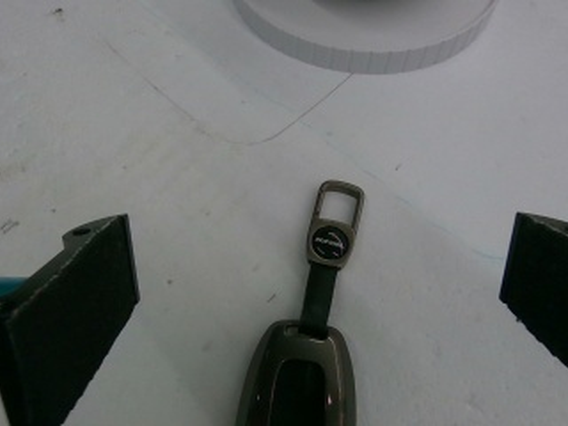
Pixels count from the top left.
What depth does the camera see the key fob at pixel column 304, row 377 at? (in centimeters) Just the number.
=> 13.7
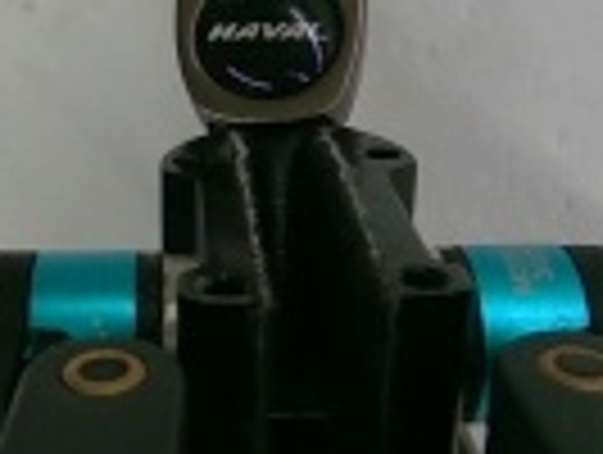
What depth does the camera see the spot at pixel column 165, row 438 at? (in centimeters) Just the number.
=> 6.7
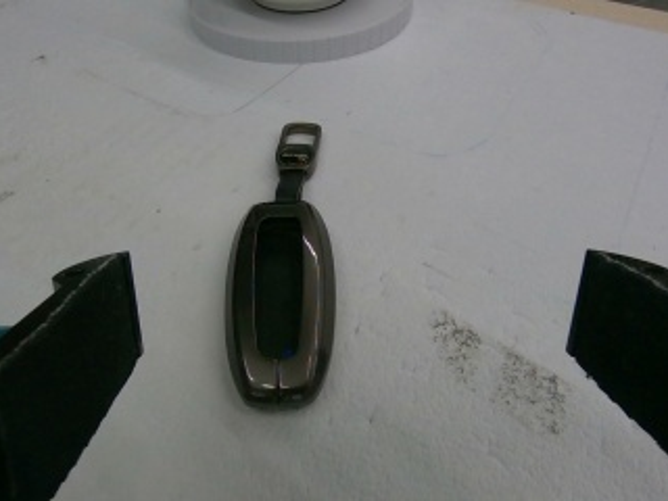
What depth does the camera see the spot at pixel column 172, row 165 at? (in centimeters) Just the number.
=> 23.1
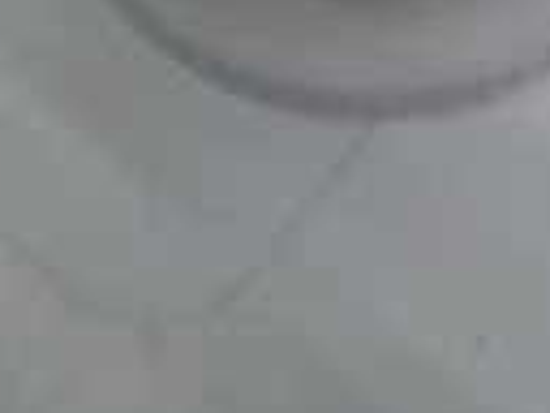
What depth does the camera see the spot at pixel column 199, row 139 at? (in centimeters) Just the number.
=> 24.9
